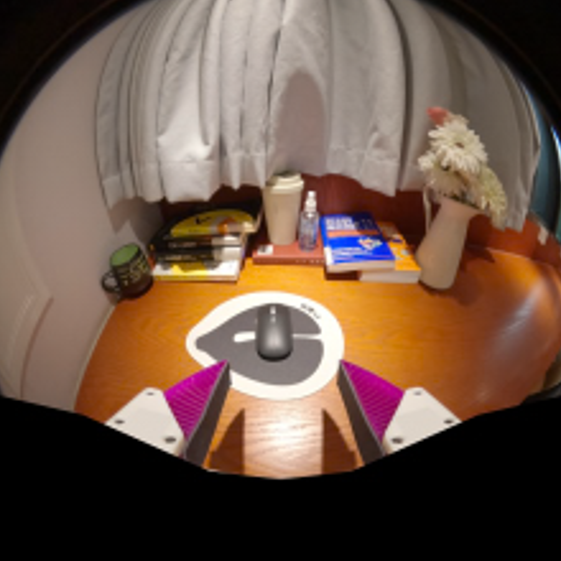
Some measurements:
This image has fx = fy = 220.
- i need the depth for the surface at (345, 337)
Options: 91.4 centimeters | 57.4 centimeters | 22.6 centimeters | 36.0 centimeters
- 36.0 centimeters
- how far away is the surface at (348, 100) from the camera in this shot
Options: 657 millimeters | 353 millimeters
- 353 millimeters
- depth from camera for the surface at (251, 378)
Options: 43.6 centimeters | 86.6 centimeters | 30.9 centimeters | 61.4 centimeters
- 30.9 centimeters
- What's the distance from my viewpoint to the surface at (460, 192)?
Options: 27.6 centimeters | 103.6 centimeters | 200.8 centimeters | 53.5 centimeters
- 27.6 centimeters
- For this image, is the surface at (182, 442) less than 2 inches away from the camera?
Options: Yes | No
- No
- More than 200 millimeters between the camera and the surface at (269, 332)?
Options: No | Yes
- Yes
